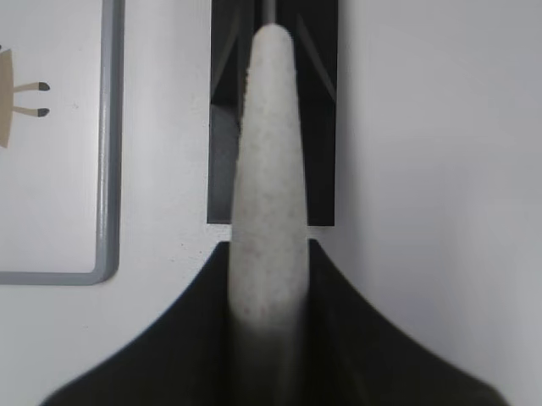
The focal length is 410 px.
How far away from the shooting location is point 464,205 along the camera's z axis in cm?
25.3

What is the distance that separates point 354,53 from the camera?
25.5 cm

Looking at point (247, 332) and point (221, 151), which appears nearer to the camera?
point (247, 332)

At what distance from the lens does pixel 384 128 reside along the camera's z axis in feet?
0.833

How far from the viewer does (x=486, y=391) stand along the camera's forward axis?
0.056 meters

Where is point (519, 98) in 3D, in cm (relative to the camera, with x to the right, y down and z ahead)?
(14.9, -5.4, 25.2)

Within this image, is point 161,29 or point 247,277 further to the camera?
point 161,29

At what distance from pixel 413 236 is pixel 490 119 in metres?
0.084

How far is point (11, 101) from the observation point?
25.0cm

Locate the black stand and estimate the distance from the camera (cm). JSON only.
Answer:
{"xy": [322, 127], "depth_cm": 25.2}

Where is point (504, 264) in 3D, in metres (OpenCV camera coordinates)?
(0.140, 0.046, 0.252)

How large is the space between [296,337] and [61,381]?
0.235 meters

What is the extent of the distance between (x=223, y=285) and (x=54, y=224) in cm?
19.8

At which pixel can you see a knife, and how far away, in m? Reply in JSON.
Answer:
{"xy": [267, 169], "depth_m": 0.093}

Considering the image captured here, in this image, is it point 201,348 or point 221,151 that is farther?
point 221,151

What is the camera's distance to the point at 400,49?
254 mm

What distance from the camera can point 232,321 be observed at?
3.34 inches

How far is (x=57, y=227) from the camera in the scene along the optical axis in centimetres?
25.0

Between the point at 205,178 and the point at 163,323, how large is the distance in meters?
0.181
